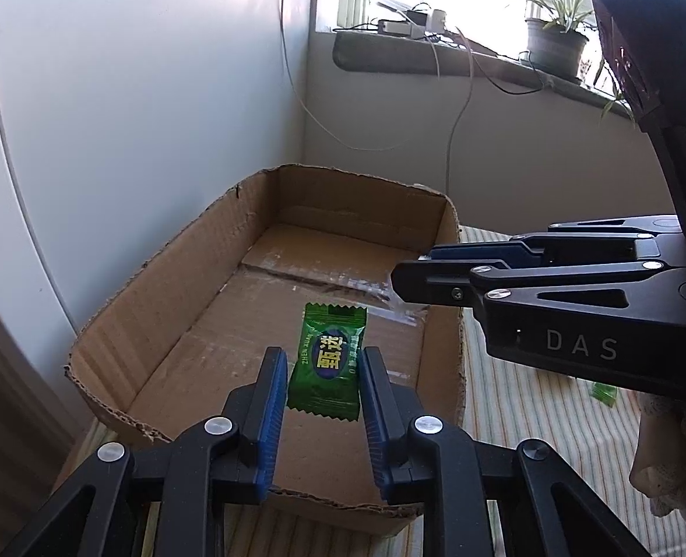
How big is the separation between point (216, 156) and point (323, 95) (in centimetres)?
39.5

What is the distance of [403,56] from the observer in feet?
1.848

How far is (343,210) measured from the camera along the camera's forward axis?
328 mm

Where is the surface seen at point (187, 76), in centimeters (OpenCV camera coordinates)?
(-12.3, -16.2, 23.6)

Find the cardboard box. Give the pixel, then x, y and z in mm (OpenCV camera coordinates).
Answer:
(166, 286), at (-107, 6, 200)

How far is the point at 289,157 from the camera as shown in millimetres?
604

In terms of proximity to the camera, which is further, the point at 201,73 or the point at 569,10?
the point at 569,10

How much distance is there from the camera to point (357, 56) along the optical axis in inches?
22.64

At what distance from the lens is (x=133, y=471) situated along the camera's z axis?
0.205 feet

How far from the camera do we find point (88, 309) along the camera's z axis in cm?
17.6

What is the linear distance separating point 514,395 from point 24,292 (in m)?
0.290

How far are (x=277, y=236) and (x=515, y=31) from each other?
1.391 metres

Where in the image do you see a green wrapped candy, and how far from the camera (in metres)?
[330, 365], 0.122 metres

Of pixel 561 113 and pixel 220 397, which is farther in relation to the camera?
pixel 561 113

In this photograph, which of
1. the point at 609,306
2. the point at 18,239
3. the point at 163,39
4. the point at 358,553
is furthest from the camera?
the point at 163,39

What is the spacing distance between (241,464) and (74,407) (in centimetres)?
16.2

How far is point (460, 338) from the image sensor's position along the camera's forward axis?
0.166 metres

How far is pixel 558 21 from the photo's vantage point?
1.526 feet

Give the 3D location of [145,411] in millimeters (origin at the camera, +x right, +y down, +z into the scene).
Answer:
(-111, 77, 171)
